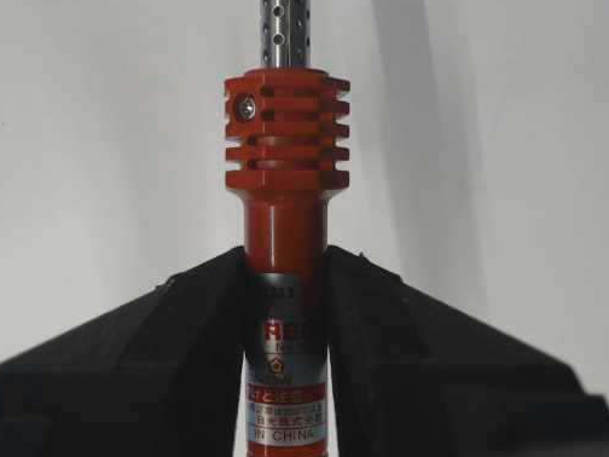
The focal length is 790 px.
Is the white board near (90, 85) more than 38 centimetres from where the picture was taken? No
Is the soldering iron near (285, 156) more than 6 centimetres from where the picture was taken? Yes
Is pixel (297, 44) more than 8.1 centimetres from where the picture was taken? Yes
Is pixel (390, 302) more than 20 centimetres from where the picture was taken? No
